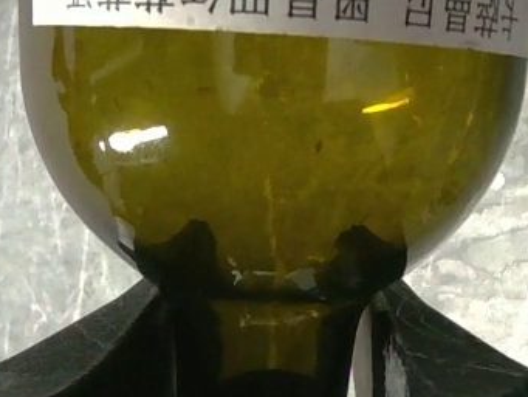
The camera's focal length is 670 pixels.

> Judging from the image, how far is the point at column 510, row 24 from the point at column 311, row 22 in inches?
1in
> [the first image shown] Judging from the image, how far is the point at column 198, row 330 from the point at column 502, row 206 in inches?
6in
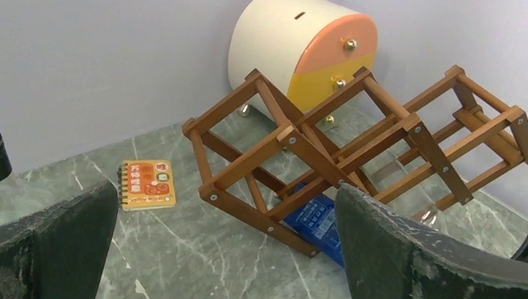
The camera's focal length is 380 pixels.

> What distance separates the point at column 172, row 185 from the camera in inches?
24in
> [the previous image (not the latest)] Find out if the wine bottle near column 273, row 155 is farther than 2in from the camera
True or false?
True
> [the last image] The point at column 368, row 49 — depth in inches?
28in
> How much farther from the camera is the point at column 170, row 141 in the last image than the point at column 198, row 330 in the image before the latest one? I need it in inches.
24in
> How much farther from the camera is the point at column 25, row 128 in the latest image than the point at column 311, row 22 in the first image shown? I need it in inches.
19in
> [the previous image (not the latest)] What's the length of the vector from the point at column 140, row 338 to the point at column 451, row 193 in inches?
2in
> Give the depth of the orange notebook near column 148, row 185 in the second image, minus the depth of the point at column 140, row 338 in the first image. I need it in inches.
20in
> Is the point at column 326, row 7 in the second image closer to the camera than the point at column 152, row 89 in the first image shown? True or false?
False
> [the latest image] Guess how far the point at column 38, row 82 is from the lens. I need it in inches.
21in
